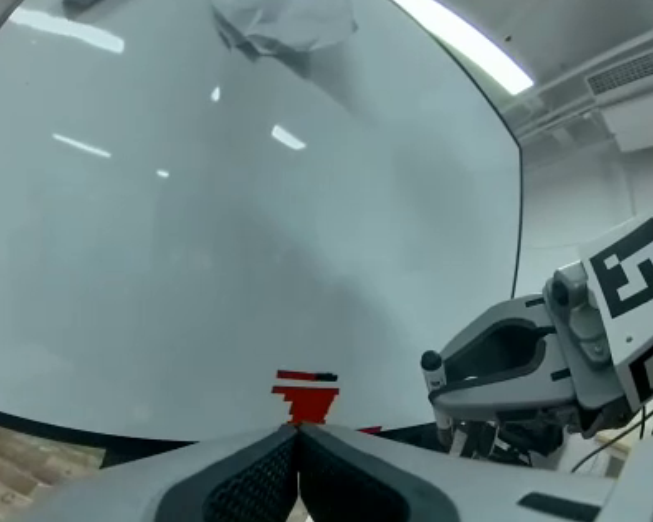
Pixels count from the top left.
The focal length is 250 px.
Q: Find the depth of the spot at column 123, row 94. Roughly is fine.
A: Maybe 19 cm.
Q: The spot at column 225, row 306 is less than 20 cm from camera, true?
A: no
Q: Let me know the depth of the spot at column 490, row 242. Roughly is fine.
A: It's 59 cm away.
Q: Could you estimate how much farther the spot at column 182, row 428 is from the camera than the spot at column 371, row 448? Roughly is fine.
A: by 14 cm
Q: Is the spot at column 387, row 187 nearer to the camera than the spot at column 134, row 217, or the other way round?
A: The nearer one is the spot at column 134, row 217.
